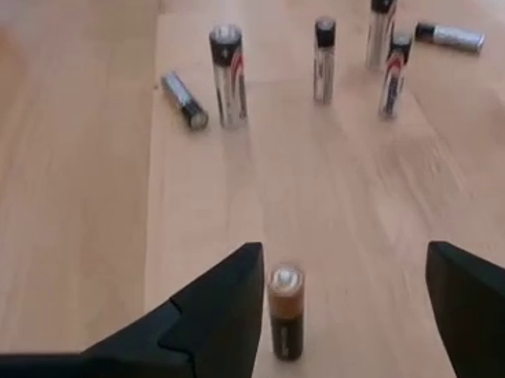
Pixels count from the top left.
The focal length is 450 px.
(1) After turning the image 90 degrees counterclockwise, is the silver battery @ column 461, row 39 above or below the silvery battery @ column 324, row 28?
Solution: above
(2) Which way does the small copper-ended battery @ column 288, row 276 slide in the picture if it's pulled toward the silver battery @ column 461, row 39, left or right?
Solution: right
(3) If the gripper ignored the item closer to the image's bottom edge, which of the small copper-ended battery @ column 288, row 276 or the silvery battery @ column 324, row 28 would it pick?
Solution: the silvery battery
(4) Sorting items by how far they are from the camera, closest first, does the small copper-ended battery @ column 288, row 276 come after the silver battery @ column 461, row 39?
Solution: no
